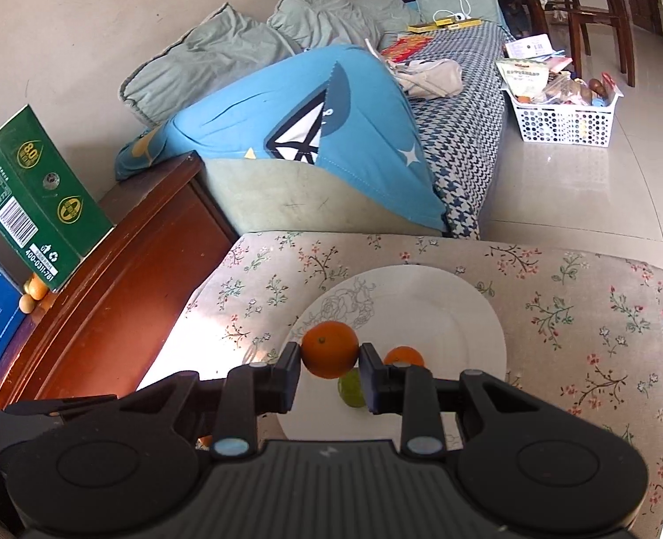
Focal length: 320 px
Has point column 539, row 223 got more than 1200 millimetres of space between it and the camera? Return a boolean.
False
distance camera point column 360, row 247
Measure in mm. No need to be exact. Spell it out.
Three hundred eighty-one millimetres
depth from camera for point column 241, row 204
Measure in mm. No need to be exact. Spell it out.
Four hundred seventy millimetres
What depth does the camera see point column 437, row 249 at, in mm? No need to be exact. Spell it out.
Three hundred thirty-three millimetres
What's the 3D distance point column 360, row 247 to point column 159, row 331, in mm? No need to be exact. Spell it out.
Three hundred seven millimetres
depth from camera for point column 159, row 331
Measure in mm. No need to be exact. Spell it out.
Four hundred twenty-four millimetres
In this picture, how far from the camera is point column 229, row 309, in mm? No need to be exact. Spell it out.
Four hundred ten millimetres
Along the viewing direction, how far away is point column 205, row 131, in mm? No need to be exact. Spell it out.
Three hundred eighty-four millimetres
